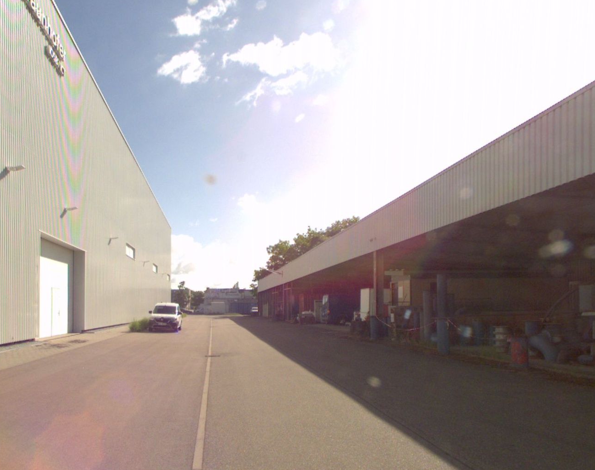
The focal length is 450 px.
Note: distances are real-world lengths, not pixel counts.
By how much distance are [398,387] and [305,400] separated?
80.4 inches

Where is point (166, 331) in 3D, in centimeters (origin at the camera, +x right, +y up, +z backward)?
(-822, -587, -2647)

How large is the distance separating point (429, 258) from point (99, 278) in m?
23.8

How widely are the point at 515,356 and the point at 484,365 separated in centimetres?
75

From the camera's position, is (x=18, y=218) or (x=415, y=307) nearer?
(x=18, y=218)

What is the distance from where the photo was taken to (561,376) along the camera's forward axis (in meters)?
9.59

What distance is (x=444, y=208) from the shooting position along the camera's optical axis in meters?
15.8

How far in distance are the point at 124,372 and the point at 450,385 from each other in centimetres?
681

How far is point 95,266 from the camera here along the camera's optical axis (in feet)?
80.1

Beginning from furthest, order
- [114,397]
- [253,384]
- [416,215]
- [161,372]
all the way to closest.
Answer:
[416,215], [161,372], [253,384], [114,397]

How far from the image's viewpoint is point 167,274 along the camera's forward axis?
64710 millimetres

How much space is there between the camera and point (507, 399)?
7330 millimetres

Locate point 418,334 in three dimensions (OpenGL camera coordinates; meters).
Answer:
(4.35, -3.73, -17.70)

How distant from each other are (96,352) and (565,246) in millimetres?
25033

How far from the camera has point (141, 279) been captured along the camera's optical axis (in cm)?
4089

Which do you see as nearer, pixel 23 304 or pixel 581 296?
pixel 581 296

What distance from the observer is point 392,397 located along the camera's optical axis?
7.42 metres

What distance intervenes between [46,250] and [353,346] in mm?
13844

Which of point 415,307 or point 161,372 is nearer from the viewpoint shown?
point 161,372

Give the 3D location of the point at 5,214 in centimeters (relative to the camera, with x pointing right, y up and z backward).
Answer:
(-968, 78, -1343)

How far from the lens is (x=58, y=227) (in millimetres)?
18468

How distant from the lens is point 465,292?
23.0 meters

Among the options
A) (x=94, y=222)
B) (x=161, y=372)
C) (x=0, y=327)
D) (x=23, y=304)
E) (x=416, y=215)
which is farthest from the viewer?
(x=94, y=222)
